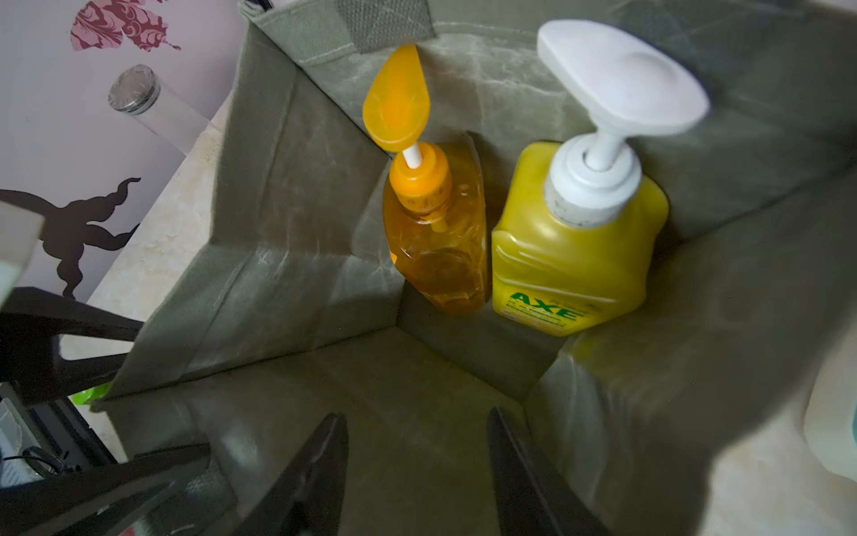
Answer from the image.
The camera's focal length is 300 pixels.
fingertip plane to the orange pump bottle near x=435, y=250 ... 11.2cm
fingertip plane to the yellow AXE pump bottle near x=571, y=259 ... 6.5cm
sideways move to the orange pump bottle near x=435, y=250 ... right by 1.0cm
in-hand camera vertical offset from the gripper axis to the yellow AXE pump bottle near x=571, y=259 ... up by 2.4cm
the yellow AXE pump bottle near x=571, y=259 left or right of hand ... right
